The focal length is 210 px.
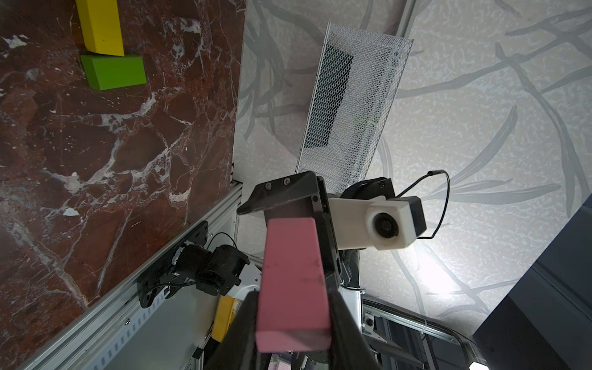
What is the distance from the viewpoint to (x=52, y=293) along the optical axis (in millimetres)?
246

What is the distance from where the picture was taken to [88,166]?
0.811 ft

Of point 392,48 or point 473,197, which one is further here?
point 473,197

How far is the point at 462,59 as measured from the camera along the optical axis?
0.51 meters

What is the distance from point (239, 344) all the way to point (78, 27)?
312 mm

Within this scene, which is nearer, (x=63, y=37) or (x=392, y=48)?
(x=63, y=37)

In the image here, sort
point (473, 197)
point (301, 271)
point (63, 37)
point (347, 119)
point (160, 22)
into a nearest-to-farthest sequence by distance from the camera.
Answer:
point (301, 271) < point (63, 37) < point (160, 22) < point (347, 119) < point (473, 197)

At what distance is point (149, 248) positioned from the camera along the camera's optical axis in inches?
15.04

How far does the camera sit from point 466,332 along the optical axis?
769 mm

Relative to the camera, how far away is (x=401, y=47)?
43.1 centimetres

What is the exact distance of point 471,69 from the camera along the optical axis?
0.51 metres

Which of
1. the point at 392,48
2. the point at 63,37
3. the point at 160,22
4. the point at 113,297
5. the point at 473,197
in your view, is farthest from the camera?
the point at 473,197

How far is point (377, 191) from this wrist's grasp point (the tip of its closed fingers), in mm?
196

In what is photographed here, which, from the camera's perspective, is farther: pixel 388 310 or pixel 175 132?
pixel 388 310

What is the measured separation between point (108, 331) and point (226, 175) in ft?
1.27

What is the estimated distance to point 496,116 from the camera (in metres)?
0.54

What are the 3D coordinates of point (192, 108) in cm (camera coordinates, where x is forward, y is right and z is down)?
(39.7, -19.5, -13.6)

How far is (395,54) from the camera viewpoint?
449 mm

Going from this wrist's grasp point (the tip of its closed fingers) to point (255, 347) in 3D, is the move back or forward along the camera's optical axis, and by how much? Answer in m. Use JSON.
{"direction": "back", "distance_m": 0.020}

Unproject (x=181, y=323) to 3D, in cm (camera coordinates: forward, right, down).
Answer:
(57.4, -31.3, 36.2)

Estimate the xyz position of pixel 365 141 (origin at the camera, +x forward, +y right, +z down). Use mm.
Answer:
(571, 196, -108)

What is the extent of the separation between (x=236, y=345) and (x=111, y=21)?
315 mm

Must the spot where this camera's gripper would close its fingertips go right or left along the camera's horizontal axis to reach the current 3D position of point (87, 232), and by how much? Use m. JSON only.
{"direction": "left", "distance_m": 0.266}

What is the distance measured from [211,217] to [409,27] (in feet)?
2.18

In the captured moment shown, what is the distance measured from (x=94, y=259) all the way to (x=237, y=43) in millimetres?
475

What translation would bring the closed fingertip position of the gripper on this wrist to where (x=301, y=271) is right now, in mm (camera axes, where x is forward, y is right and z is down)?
(1, 3, -12)

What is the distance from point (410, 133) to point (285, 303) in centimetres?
63.0
